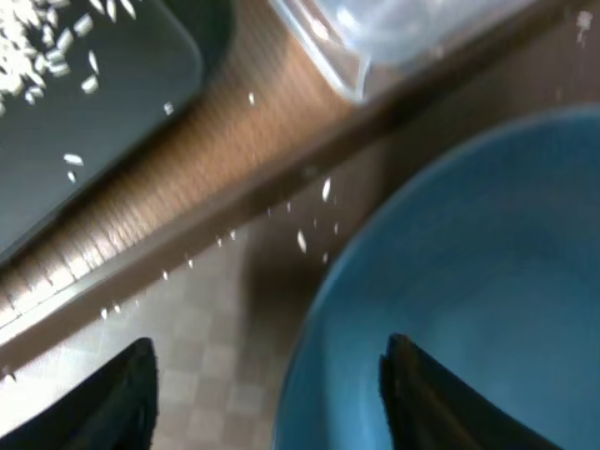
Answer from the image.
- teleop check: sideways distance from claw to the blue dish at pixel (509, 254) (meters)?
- right 0.096 m
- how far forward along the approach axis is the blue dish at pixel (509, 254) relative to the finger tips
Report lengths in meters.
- 0.066 m
